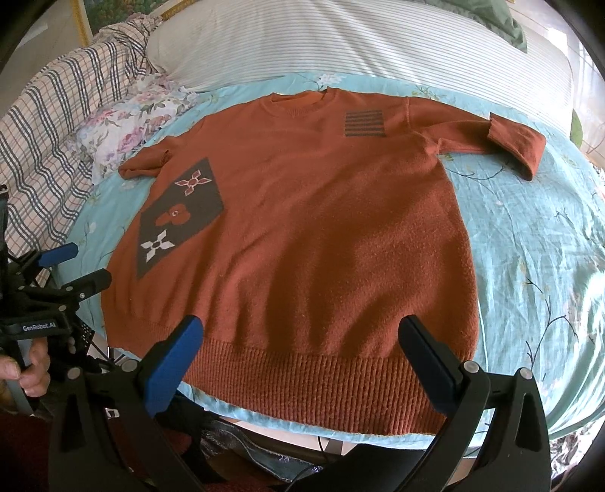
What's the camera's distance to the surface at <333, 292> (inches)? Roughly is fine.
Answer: about 7 inches
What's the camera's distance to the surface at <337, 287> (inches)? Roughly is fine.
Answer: about 7 inches
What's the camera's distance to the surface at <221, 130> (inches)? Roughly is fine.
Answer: about 16 inches
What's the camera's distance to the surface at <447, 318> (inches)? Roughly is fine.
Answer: about 6 inches
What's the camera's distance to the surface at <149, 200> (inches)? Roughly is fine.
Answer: about 13 inches
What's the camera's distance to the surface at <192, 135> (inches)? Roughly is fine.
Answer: about 17 inches
